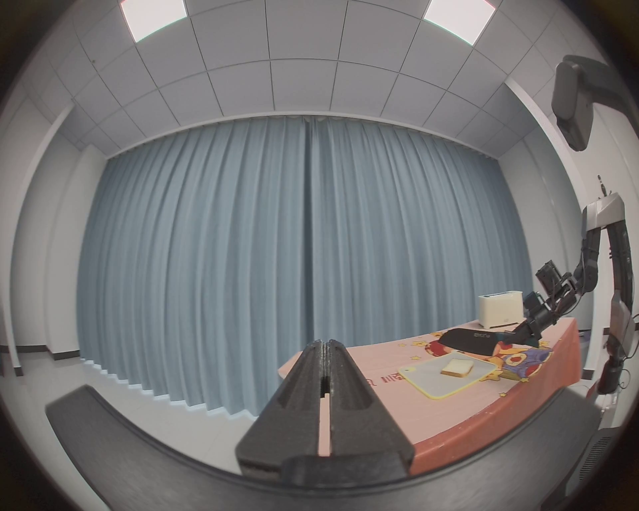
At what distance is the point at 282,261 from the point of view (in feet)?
4.110

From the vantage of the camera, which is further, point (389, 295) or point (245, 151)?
point (245, 151)

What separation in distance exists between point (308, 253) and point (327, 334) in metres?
0.615

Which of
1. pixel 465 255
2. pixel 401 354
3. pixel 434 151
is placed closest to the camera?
pixel 401 354

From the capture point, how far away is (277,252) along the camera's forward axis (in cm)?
125.8

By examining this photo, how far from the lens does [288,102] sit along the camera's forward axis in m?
1.477

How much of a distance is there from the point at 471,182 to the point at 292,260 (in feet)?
7.736

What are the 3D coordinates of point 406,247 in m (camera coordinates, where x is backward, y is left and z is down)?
(-1.370, -0.740, -0.052)

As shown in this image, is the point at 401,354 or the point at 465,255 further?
the point at 465,255

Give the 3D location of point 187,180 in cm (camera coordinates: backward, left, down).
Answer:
(-135.3, 127.7, -71.0)

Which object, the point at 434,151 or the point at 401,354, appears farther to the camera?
the point at 434,151

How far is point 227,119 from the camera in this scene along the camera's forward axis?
60.08 inches

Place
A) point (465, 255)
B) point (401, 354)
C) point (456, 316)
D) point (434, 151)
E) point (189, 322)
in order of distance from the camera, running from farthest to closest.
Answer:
point (434, 151) → point (465, 255) → point (456, 316) → point (189, 322) → point (401, 354)

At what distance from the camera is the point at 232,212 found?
1292 mm

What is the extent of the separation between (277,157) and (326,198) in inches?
24.61

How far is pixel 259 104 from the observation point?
4.756 feet

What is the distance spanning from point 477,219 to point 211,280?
274.8 centimetres

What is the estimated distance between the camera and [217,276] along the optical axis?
3.954ft

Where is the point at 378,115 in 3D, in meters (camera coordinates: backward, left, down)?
(-1.651, -0.699, -1.640)

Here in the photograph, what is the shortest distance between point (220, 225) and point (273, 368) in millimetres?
1171

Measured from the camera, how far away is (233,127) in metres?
1.532

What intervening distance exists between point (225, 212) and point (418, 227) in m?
1.677

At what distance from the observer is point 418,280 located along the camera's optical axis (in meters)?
1.348
